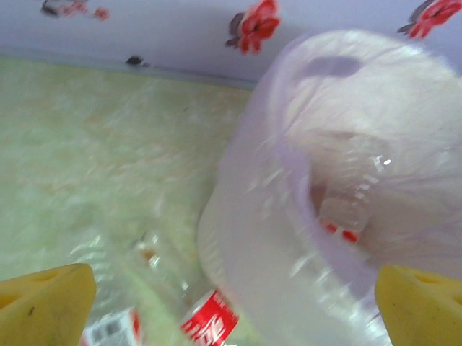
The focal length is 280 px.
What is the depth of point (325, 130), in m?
0.367
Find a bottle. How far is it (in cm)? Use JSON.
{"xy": [362, 165], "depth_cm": 37.2}
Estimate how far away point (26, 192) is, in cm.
37.9
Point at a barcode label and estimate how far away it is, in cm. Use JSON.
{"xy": [119, 329], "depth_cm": 29.9}
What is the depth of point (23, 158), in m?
0.396
